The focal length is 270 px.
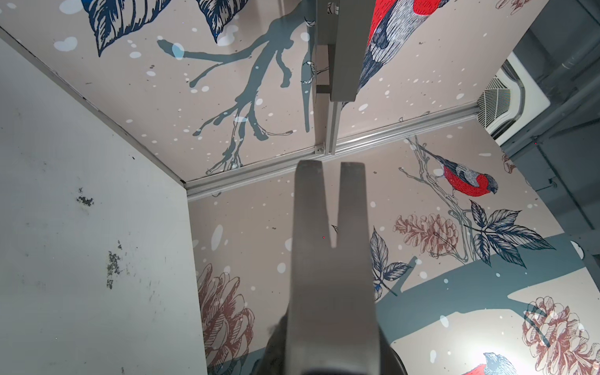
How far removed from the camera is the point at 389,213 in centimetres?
73.3

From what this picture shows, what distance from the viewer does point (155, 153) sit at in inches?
25.29

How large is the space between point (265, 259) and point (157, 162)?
0.343 metres

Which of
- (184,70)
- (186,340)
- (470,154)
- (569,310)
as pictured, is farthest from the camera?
(470,154)

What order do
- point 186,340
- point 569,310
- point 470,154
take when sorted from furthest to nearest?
point 470,154 > point 569,310 > point 186,340

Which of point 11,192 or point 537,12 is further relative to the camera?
point 537,12

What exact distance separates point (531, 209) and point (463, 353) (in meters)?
0.404

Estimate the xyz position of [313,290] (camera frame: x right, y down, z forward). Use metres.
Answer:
(0.004, 0.026, 0.073)

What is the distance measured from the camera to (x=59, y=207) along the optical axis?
340mm

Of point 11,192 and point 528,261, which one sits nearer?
point 11,192

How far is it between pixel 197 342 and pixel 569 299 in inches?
34.28

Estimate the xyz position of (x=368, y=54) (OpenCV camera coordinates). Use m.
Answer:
(0.150, -0.269, 0.549)

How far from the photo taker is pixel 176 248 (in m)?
0.608

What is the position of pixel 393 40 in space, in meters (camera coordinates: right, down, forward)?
(0.199, -0.290, 0.531)

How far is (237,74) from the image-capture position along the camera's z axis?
512mm

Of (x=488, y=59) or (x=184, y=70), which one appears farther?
(x=488, y=59)

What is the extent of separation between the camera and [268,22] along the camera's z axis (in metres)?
0.433

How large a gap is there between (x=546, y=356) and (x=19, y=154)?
3.261ft

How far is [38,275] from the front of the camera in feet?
0.975

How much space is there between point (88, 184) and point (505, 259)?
0.872 metres

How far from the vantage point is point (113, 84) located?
0.460 metres

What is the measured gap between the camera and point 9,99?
31.1 centimetres

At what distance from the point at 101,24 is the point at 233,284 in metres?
0.563
